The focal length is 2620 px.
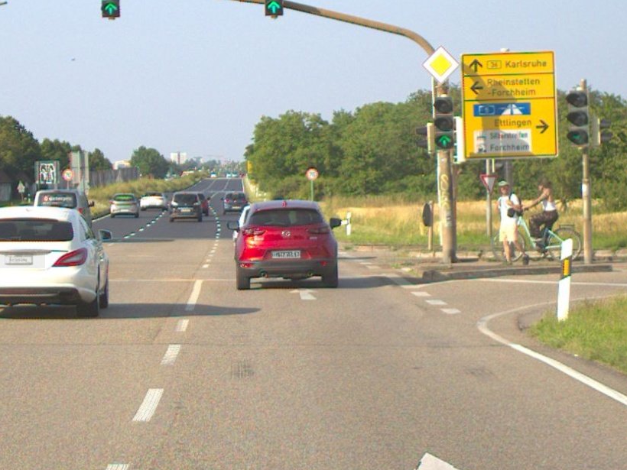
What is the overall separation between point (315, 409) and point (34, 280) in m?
13.9

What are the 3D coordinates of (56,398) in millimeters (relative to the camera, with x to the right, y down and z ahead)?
(-1900, 1203, 19308)

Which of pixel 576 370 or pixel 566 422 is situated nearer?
pixel 566 422

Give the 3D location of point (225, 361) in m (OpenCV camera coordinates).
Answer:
(-0.79, 1.14, 23.58)

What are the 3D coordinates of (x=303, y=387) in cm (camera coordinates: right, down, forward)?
(-8, 119, 2055)

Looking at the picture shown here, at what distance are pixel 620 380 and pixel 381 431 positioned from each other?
4.76m

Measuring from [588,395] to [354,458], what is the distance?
15.7 feet

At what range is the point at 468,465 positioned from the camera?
575 inches

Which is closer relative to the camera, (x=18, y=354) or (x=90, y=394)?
(x=90, y=394)

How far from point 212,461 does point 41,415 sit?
11.6 feet

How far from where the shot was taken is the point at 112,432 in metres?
16.8

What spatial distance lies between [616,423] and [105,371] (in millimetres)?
6432

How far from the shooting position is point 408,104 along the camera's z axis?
55.9 m

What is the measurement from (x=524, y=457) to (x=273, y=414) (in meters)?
3.40

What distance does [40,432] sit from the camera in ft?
54.9

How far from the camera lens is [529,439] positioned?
636 inches

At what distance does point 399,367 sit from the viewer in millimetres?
22574

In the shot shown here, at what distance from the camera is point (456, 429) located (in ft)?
55.5

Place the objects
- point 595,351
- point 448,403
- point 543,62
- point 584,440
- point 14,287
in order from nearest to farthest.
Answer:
1. point 584,440
2. point 448,403
3. point 595,351
4. point 14,287
5. point 543,62

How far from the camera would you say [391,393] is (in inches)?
771

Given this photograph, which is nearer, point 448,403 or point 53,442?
point 53,442

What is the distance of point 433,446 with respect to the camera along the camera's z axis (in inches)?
613

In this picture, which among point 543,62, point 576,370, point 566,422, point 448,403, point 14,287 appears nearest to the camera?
point 566,422
